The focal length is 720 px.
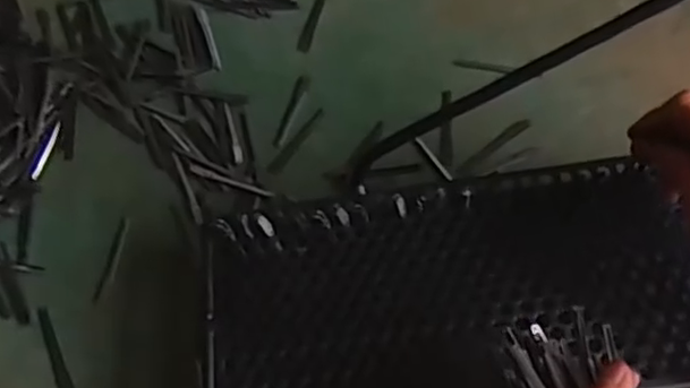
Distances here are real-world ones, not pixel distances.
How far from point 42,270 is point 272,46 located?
0.243 meters

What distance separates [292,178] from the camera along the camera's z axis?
530 mm

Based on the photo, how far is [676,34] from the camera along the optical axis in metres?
0.561

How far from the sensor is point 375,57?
58.1cm

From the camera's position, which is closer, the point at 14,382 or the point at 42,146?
the point at 14,382

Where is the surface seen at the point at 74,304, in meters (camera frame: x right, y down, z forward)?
(-0.183, 0.075, 0.501)

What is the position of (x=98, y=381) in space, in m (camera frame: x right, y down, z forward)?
(-0.159, 0.121, 0.473)

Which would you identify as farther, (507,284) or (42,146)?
(42,146)

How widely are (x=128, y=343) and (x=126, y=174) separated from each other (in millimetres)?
129

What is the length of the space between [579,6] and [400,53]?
0.505 ft

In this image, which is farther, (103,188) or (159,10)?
(159,10)

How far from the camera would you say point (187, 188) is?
0.532 metres

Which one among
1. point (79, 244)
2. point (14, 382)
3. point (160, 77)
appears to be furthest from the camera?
point (160, 77)

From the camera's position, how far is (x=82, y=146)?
56.1 centimetres

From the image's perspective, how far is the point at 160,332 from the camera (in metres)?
0.488

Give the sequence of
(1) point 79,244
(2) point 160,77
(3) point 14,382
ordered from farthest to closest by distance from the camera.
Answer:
(2) point 160,77 → (1) point 79,244 → (3) point 14,382

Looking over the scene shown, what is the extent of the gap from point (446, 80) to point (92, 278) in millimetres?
300

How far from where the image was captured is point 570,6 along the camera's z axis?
1.931 ft

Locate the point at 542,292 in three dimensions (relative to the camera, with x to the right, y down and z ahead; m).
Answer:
(0.140, 0.070, 0.507)

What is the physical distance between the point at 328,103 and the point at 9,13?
0.288 metres

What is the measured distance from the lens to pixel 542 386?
1.074 ft

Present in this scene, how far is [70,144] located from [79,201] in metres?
0.054

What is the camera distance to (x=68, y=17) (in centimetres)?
62.7
